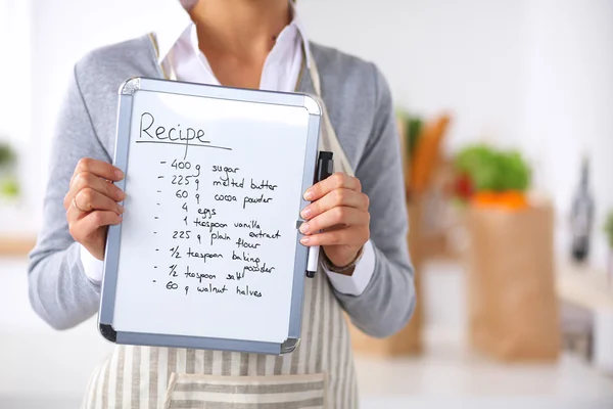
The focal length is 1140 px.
* **far object the paper grocery bag at (513, 283) vs the gray cardigan:** The paper grocery bag.
* **the gray cardigan width across:** 50 centimeters.
* **the paper grocery bag at (513, 283) end-to-end length:** 32 centimeters.
* **width of the paper grocery bag at (513, 283):** 18 centimeters.
